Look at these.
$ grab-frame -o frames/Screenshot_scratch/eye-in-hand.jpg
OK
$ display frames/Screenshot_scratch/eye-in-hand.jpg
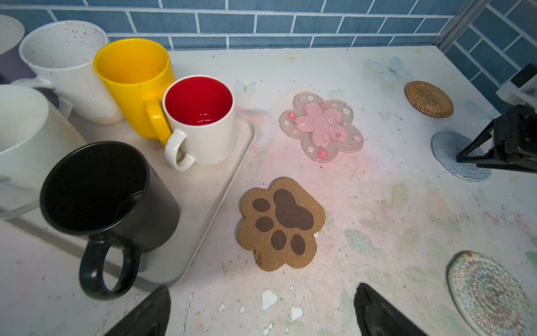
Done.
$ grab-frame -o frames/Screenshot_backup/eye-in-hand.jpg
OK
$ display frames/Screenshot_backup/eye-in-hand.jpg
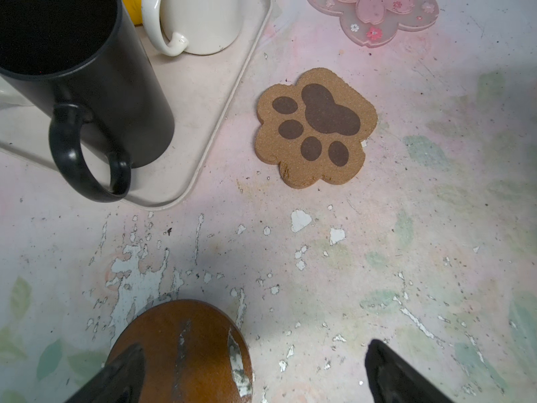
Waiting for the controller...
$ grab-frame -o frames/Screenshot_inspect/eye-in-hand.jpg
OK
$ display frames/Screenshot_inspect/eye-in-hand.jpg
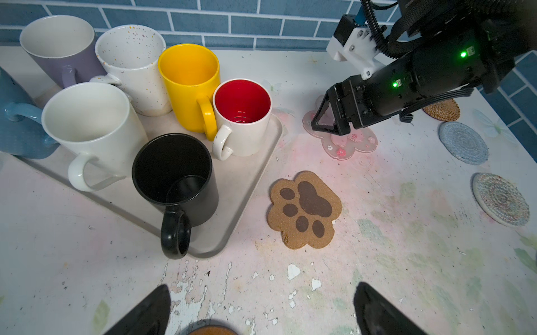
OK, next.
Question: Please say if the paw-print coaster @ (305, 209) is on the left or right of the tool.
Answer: right

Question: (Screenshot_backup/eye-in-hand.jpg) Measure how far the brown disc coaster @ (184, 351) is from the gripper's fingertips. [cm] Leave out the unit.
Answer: 10.2

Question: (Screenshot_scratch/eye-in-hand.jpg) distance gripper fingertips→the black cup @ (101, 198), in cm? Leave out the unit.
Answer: 21.3

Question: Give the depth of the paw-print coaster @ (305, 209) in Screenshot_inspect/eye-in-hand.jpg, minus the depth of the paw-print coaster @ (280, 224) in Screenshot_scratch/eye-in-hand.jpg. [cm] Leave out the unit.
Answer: 4.5

